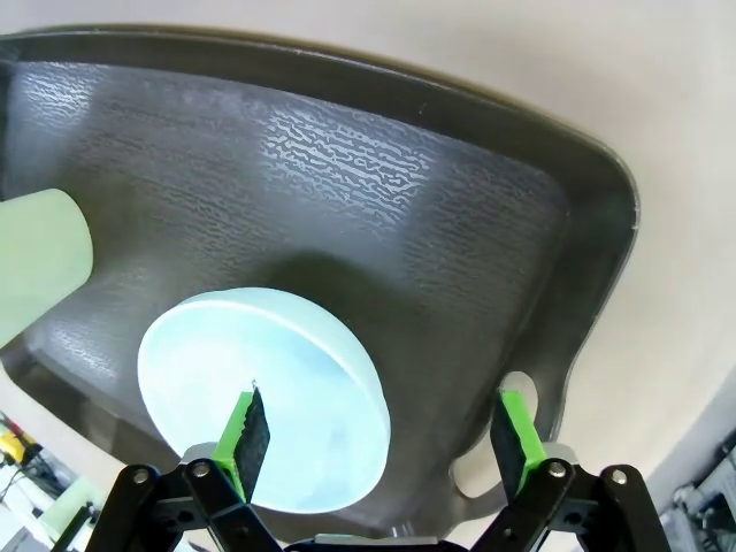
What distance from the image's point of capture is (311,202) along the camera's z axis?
0.560ft

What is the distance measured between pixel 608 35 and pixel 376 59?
9.1 cm

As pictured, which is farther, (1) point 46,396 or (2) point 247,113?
(1) point 46,396

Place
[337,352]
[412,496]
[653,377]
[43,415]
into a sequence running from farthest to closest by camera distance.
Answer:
[43,415], [412,496], [653,377], [337,352]

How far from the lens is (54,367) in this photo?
27.2 cm

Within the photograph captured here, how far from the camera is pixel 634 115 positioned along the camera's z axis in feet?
0.425

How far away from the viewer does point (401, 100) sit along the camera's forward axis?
0.137 metres

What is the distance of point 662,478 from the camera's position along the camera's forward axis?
126.5cm

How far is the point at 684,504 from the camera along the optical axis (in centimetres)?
119.7

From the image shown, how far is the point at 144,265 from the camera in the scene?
20.2cm

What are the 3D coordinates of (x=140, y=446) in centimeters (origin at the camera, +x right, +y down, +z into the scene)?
(-17.4, 12.1, 26.4)

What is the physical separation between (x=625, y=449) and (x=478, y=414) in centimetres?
9.6

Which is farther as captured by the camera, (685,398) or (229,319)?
(685,398)

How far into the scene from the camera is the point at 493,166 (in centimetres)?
15.1

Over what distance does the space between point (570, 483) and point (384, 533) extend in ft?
0.695

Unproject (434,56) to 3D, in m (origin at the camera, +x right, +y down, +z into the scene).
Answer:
(0.022, -0.084, 0.136)
